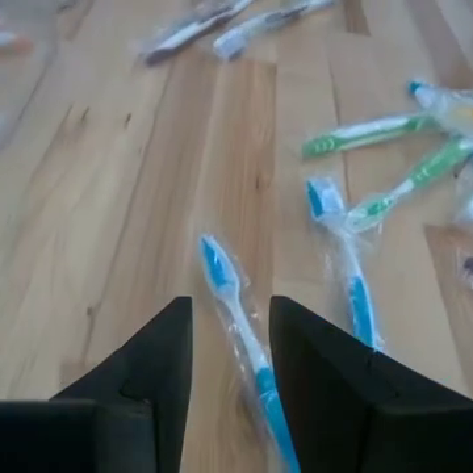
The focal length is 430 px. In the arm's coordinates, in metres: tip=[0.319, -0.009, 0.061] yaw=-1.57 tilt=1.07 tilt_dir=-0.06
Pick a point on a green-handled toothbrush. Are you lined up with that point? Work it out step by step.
Green-handled toothbrush: at (436, 164)
Spot straight below the gripper: (204, 411)
Error right in the picture ≈ 0.144 m
Error up in the picture ≈ 0.149 m
Picture right, in the arm's axes = (cos(yaw), sin(yaw)) = (cos(-1.57), sin(-1.57)) = (0.001, -1.000)
Picture up, in the arm's axes = (-sin(yaw), cos(yaw)) = (1.000, 0.001)
Move = error right × picture right + error up × picture up = 0.144 × (0.001, -1.000) + 0.149 × (1.000, 0.001) = (0.149, -0.144) m
Goal = tip + move = (0.319, -0.009) + (0.149, -0.144) = (0.468, -0.153) m
Length of the move = √(0.149² + (-0.144)²) = 0.207 m
Lined up (within 0.02 m)? 0.207 ≥ 0.02, so no
